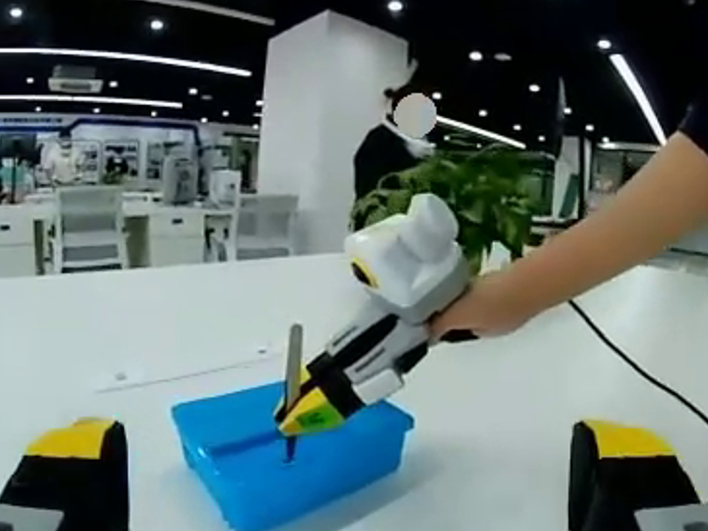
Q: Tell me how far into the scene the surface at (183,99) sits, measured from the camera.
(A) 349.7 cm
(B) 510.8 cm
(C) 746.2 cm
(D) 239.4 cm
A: B
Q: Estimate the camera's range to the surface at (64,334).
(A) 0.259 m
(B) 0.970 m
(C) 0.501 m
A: C
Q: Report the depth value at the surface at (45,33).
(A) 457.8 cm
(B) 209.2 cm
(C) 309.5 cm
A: C
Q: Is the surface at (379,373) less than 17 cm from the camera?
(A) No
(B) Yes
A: A
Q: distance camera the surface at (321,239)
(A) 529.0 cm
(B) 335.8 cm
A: B
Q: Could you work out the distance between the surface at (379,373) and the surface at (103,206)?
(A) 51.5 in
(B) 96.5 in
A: B
